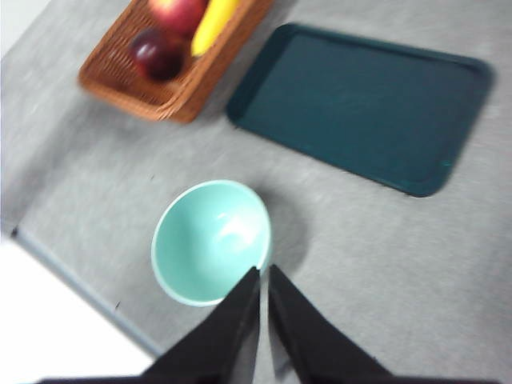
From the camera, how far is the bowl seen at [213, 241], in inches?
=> 15 in.
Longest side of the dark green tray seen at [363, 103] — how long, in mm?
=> 270 mm.
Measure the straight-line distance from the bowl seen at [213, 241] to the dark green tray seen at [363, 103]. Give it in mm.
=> 224 mm.
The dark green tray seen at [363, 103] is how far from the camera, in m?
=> 0.40 m.
